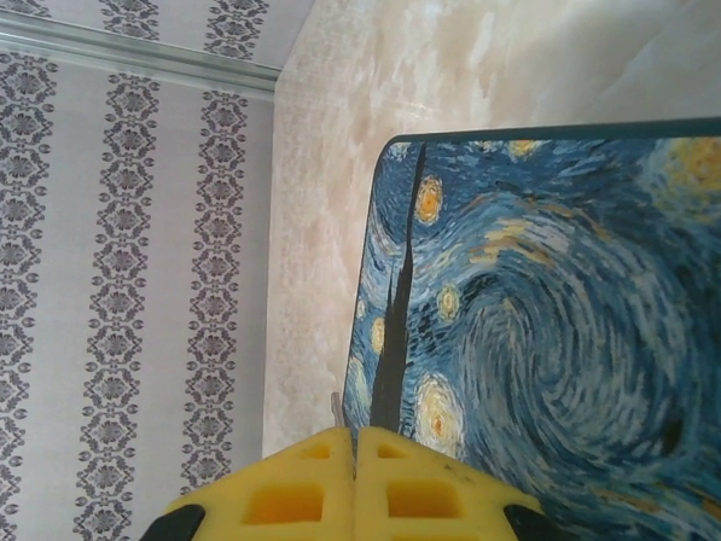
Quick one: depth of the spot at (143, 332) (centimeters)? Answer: 67.6 cm or so.
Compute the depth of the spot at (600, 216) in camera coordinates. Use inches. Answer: Its depth is about 3.0 in.
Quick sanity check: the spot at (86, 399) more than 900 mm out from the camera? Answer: No.
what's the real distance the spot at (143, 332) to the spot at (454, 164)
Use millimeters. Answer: Around 666 mm.
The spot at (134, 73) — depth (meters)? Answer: Depth: 0.700 m.
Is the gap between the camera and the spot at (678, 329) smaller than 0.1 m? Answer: Yes.
